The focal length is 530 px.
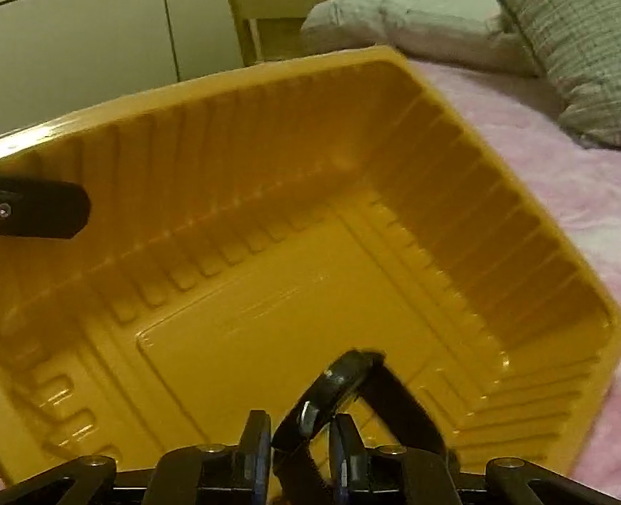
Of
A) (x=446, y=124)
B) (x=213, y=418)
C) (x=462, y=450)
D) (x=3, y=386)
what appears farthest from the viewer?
(x=446, y=124)

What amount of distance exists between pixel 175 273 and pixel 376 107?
14.8 cm

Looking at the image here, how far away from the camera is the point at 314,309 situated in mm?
251

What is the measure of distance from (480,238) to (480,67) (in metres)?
0.68

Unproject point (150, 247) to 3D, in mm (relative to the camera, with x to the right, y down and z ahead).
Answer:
(-70, -3, 227)

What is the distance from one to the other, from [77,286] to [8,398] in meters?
0.08

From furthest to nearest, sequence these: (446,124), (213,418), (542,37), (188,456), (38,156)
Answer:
1. (542,37)
2. (446,124)
3. (213,418)
4. (38,156)
5. (188,456)

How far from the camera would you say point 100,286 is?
208 mm

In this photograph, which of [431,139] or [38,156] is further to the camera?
[431,139]

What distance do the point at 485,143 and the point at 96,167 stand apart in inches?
7.89

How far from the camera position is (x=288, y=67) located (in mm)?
237

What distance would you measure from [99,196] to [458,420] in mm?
192

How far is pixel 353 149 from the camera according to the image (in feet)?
1.00

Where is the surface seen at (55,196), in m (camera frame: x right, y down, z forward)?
(-0.085, -0.020, 0.165)

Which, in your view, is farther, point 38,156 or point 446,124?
point 446,124

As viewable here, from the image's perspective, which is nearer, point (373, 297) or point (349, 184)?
point (373, 297)

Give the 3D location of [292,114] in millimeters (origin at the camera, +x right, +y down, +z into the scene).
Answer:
(-9, -66, 252)

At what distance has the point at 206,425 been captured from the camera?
0.20 m

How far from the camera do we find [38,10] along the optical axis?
1276 mm

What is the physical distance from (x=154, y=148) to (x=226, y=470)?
0.14 metres

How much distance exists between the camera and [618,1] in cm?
54.3

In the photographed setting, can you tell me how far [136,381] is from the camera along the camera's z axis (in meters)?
0.20

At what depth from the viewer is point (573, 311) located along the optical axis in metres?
0.27
